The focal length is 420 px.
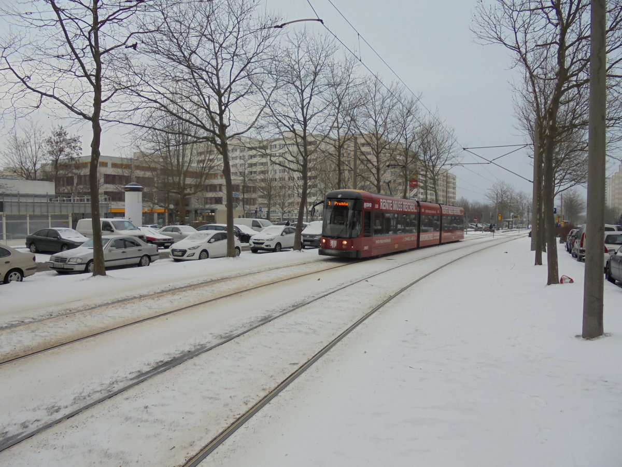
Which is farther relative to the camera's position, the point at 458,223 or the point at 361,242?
the point at 458,223

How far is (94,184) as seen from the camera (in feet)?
41.5

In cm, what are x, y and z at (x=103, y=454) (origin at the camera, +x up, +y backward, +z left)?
(-187, -353, 176)

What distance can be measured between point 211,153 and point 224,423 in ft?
145

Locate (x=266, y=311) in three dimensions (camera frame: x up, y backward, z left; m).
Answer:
(-1.63, -8.74, 0.93)

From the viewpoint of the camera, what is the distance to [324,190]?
56188mm

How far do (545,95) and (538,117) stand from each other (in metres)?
1.11

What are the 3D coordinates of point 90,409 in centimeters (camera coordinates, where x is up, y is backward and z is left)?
(-182, -434, 229)

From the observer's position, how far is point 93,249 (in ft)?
45.2

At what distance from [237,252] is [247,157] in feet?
172

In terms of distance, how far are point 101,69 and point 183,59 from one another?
4327mm

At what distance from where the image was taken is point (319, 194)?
59.9 metres

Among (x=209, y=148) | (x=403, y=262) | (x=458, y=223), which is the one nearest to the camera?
(x=403, y=262)

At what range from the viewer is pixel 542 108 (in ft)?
69.3

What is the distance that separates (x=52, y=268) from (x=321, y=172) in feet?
129

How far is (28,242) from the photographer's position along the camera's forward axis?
22.9 metres

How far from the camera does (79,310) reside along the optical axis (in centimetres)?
873

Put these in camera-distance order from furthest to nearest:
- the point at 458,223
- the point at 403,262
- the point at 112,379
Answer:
the point at 458,223, the point at 403,262, the point at 112,379

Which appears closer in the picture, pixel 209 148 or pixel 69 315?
pixel 69 315

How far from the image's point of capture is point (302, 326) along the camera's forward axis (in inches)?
301

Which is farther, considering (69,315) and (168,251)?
(168,251)

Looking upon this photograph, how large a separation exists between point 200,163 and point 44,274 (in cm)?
3280

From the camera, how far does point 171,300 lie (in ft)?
32.1
